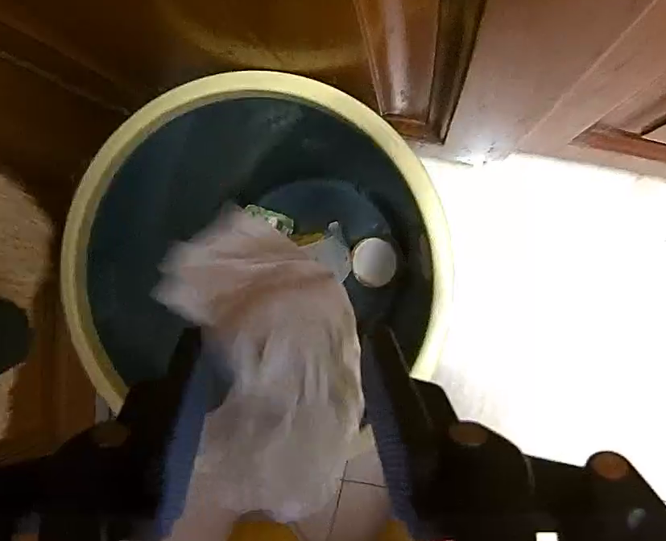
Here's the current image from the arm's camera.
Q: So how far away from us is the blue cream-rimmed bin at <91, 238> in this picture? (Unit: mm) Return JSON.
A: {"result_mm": 292}
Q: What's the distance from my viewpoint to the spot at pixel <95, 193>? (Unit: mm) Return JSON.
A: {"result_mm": 278}
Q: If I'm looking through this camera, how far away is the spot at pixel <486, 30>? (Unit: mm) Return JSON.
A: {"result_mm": 156}
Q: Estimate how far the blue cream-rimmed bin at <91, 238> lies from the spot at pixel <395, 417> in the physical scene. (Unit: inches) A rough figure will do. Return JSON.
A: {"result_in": 10}
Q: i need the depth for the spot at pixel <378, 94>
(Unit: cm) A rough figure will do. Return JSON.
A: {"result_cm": 28}
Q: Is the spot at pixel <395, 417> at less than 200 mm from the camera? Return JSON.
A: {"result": true}
